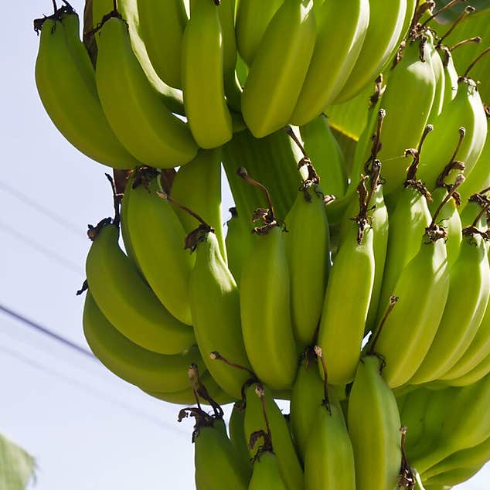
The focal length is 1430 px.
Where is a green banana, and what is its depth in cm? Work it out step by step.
Pixel: (267, 306)
Endpoints: (266, 212), (272, 388)
Apparent size = √((272 − 266)² + (388 − 212)²) = 176 px
True size ≈ 13.6 cm
Depth = focal length × true size / apparent size = 1430 × 13.6 / 176 = 110.5 cm
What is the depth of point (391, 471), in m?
1.090
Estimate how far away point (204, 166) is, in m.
1.196
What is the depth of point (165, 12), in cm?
115.6
